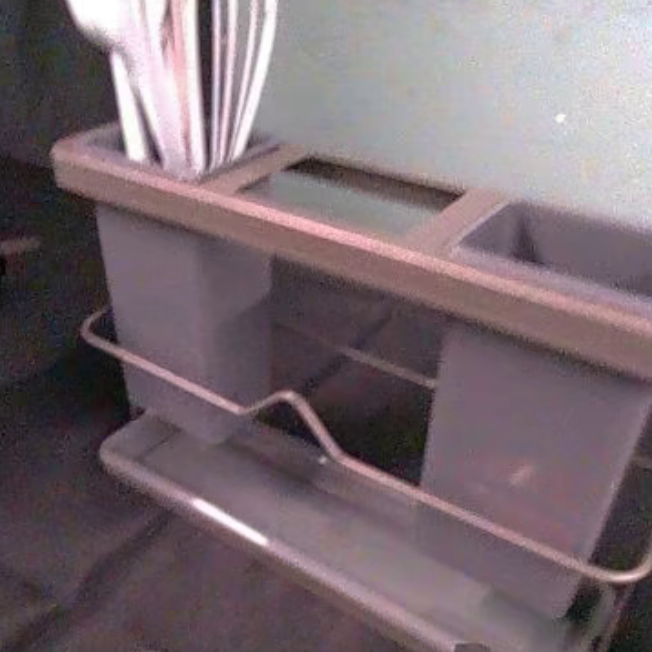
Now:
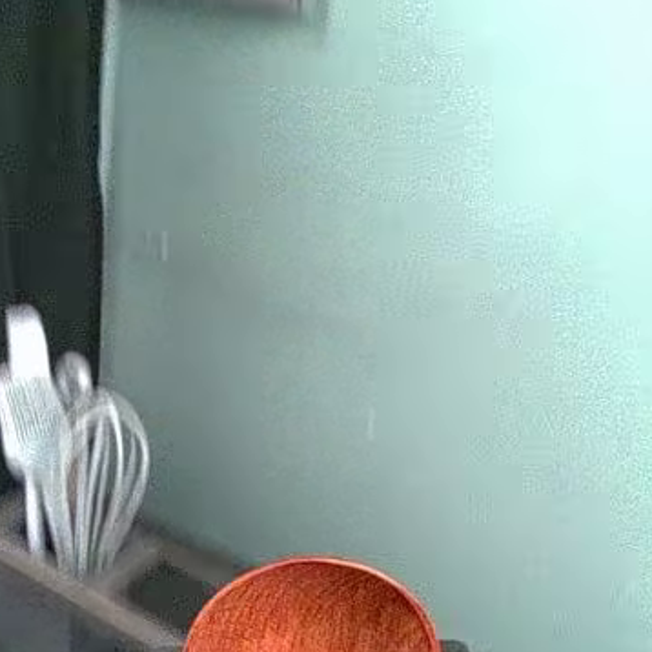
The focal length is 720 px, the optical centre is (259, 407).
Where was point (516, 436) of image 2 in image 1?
out of view
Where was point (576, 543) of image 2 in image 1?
out of view
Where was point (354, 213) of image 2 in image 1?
out of view
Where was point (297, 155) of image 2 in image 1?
out of view
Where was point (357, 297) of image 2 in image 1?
out of view
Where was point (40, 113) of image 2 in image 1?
out of view
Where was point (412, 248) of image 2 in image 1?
out of view
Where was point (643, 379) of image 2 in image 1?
out of view
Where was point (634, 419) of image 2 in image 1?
out of view
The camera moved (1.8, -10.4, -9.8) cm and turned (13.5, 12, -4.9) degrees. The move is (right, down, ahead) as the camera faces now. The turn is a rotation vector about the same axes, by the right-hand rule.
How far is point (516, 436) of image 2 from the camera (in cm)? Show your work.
In image 1: out of view, so can't triangulate
Depth by eye ≈ 78.5 cm
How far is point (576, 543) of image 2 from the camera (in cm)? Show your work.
In image 1: out of view, so can't triangulate
Depth by eye ≈ 79.0 cm
